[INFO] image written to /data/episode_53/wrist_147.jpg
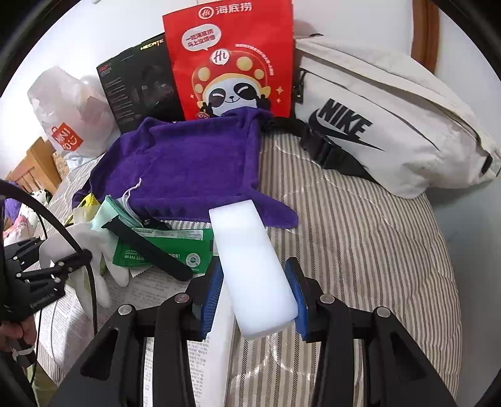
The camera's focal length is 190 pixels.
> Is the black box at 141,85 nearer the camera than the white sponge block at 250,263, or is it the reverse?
white sponge block
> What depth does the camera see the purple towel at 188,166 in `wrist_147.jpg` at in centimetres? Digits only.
30.0
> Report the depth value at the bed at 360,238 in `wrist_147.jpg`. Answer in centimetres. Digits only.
20.8
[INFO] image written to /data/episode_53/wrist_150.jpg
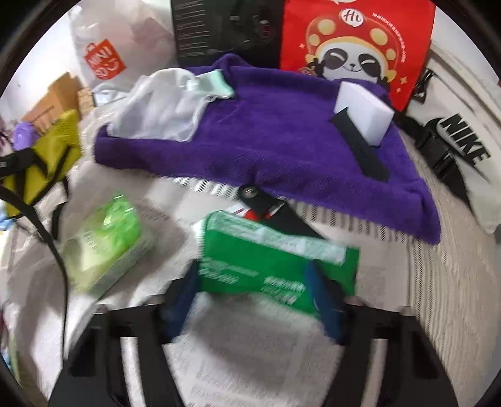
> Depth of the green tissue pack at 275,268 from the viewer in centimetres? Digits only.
11.2
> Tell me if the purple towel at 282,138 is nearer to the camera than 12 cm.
No.
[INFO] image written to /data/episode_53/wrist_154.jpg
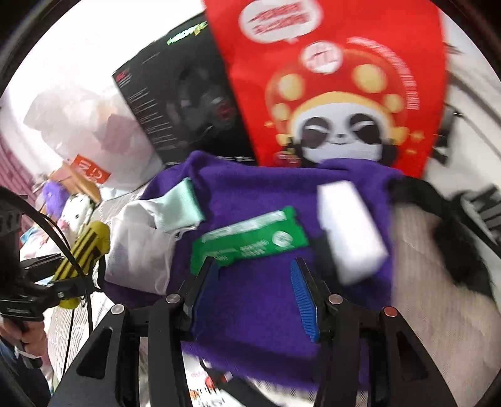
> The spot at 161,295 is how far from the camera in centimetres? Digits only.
19.4
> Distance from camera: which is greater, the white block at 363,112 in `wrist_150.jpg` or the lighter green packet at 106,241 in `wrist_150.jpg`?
white block
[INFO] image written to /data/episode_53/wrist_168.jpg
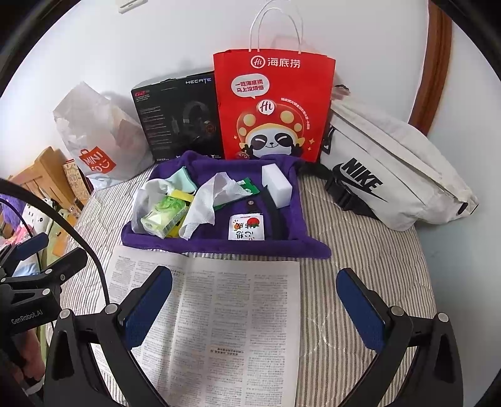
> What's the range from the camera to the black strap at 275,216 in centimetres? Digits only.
35.9
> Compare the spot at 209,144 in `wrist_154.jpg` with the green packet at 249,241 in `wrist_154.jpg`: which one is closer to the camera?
green packet at 249,241 in `wrist_154.jpg`
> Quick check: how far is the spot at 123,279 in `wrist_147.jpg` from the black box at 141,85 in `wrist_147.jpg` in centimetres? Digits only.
38.9
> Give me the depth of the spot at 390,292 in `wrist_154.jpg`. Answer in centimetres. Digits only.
11.2
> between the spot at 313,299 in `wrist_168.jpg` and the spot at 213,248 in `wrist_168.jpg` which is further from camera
spot at 213,248 in `wrist_168.jpg`
